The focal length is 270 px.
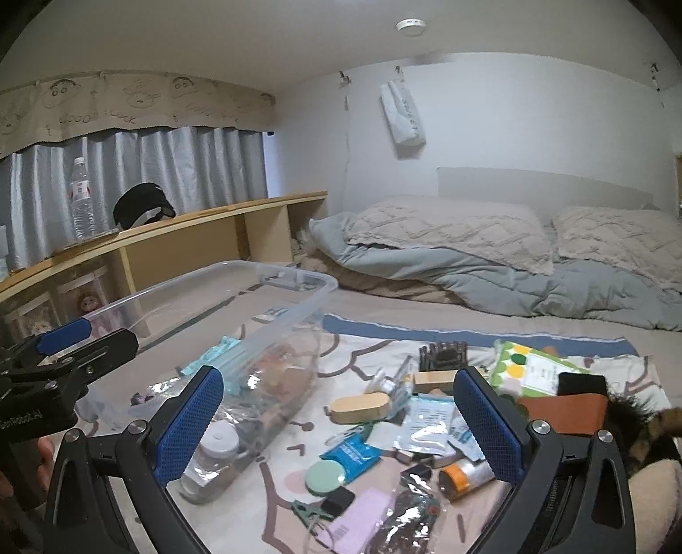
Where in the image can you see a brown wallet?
[563,413]

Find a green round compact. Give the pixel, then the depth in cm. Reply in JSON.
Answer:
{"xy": [329, 477], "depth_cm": 26.0}

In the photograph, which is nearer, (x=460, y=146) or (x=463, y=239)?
(x=463, y=239)

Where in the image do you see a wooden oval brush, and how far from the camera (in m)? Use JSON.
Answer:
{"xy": [360, 408], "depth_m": 0.368}

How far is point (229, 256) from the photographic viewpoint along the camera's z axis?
3.783 ft

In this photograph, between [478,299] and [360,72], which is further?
[360,72]

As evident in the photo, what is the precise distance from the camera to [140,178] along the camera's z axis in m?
0.774

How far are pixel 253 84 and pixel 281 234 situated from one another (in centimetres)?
84.6

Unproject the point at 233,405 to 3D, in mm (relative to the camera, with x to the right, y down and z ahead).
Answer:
(-145, 172, 317)

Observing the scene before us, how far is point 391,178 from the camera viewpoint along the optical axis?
1199 mm

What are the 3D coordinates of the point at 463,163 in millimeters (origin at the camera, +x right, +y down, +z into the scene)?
(527, -495, 1030)

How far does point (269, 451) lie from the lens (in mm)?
318

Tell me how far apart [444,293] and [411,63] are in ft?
3.467

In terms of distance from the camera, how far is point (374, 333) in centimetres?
61.0

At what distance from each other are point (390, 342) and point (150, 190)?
2.427 feet

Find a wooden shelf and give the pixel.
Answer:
[196, 229]

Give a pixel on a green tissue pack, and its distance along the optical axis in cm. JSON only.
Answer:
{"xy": [532, 366], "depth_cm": 27.4}

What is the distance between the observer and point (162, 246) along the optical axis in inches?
32.69

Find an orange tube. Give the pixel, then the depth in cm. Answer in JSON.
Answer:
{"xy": [466, 477], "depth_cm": 21.2}

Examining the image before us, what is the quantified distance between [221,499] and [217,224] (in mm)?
1052

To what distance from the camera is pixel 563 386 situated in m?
0.212

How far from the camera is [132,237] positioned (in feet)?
1.735
